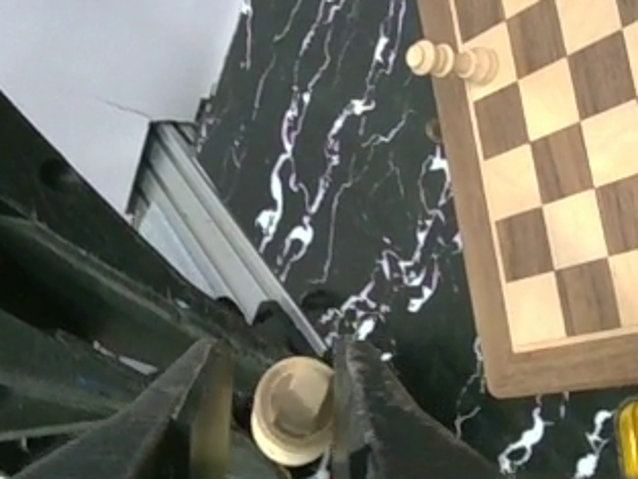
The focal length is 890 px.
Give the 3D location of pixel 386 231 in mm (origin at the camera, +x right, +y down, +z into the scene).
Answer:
(41, -5, 535)

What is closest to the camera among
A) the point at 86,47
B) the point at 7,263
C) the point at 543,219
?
the point at 7,263

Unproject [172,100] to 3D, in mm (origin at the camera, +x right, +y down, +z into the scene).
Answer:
(-127, -119, 765)

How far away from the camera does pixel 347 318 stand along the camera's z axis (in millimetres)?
563

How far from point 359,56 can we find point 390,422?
47.1 cm

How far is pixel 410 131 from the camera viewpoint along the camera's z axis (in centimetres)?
51.6

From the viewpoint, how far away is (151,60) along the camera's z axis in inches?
28.73

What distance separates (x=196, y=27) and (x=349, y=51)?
0.21 m

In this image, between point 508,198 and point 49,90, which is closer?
point 508,198

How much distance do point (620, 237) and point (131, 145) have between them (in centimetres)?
50.4

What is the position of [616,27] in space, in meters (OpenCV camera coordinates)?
(0.126, -0.090, 0.374)

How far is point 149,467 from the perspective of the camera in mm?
86

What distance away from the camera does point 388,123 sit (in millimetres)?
531

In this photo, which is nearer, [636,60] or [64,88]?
[636,60]

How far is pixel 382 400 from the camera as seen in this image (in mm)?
109

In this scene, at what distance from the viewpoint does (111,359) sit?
19.3 centimetres

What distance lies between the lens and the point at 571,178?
1.292ft

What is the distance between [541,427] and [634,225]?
0.13 m

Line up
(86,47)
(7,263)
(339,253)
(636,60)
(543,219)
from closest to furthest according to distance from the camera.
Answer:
(7,263)
(636,60)
(543,219)
(339,253)
(86,47)

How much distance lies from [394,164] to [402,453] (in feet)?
1.45

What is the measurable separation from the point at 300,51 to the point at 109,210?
0.42 metres

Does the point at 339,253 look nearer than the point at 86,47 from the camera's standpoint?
Yes

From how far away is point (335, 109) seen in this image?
573mm
